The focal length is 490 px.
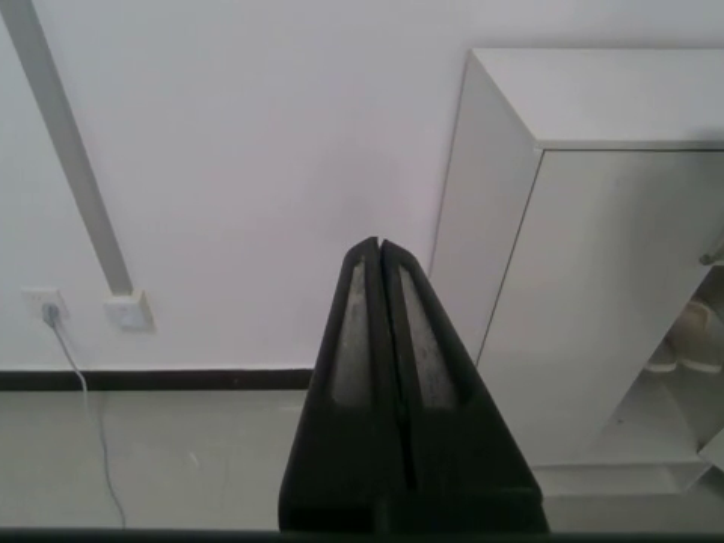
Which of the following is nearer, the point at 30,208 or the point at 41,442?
the point at 30,208

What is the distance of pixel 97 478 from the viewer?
3.398 feet

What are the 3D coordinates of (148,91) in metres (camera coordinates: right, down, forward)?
(-0.317, -0.267, 0.722)

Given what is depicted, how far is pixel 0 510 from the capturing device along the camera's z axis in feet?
3.213

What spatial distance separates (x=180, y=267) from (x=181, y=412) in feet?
1.335

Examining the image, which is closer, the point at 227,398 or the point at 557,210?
the point at 557,210

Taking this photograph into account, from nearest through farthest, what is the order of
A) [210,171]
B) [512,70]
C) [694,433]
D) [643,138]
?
[643,138] < [512,70] < [210,171] < [694,433]

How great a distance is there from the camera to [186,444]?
3.606ft

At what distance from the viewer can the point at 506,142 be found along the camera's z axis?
57.4cm

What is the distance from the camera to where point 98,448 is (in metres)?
1.082

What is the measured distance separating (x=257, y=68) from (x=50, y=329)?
745 millimetres

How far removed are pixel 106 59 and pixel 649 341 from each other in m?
0.871

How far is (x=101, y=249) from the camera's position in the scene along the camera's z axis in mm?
880

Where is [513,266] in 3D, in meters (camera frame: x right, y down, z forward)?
(0.174, -0.006, 0.582)

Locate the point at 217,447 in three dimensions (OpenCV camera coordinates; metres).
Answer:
(-0.327, 0.398, 1.100)

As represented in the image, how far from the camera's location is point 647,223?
1.860 feet

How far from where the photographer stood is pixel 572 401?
0.818 metres

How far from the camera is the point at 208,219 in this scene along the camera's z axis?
87.6 centimetres

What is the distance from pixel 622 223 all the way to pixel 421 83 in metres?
0.354

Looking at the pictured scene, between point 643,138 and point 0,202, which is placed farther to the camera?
point 0,202

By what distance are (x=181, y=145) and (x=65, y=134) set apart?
0.173 meters

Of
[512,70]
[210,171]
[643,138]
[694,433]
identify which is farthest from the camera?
[694,433]

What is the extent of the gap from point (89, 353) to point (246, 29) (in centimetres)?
81.2
